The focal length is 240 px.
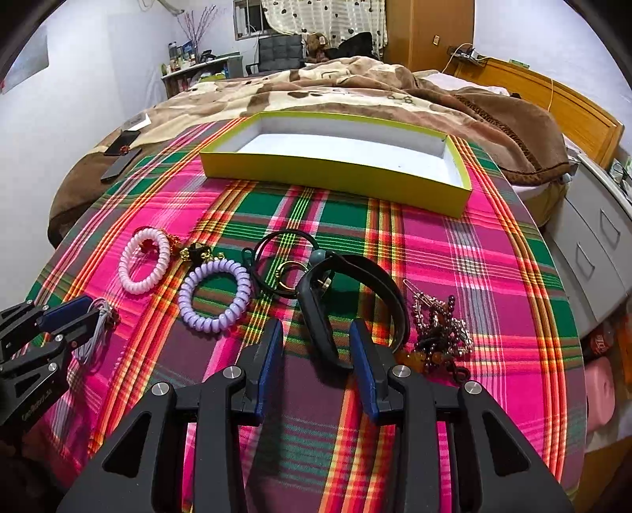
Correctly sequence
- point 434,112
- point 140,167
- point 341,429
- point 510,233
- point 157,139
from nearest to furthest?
point 341,429
point 510,233
point 140,167
point 157,139
point 434,112

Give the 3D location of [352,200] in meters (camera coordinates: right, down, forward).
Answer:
(0.034, -0.057, 0.211)

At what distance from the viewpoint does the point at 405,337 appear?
11.6 cm

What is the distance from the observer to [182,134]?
384mm

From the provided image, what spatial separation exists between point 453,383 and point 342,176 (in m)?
0.182

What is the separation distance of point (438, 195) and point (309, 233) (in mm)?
118

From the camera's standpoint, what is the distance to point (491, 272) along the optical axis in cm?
15.6

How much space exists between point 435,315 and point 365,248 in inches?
2.82

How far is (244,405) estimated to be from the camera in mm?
65

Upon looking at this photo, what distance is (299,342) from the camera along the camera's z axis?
0.131m

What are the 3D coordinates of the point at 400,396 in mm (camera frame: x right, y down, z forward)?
(29, 44, 68)

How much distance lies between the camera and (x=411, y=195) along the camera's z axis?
0.197 metres

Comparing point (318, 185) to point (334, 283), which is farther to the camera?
point (318, 185)

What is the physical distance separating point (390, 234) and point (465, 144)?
310 millimetres

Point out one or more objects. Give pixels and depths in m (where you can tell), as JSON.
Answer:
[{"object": "black hair tie", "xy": [277, 236]}, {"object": "empty yellow box", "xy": [328, 173], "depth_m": 0.207}, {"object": "black band", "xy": [379, 276]}]

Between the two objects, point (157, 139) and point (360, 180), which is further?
point (157, 139)

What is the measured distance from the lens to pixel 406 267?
0.162 m

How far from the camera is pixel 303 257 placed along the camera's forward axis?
17.1 centimetres
